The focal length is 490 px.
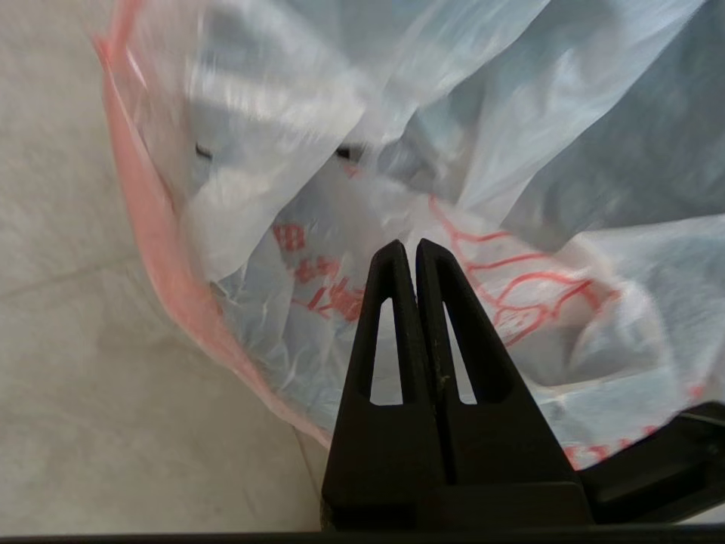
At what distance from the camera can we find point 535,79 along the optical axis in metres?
0.209

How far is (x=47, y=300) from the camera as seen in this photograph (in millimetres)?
399

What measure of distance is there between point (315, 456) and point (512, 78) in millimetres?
422

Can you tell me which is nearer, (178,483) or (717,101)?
(717,101)

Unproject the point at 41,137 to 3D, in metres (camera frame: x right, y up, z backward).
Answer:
(-0.242, 0.101, -0.371)

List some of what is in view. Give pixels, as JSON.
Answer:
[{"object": "film", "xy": [587, 333]}]

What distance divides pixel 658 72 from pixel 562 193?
71 millimetres

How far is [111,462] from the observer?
1.467ft

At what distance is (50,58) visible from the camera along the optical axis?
36.1 centimetres

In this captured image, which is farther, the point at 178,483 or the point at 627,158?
the point at 178,483

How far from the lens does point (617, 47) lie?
7.42 inches

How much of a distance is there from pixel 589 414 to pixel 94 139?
0.388 meters

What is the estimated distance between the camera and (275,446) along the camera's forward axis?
0.493 meters

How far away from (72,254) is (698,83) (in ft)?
1.410

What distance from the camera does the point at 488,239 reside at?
0.245m

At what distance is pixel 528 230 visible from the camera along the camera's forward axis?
270mm

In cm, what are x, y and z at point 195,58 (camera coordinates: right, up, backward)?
(-4.3, 5.5, -12.7)
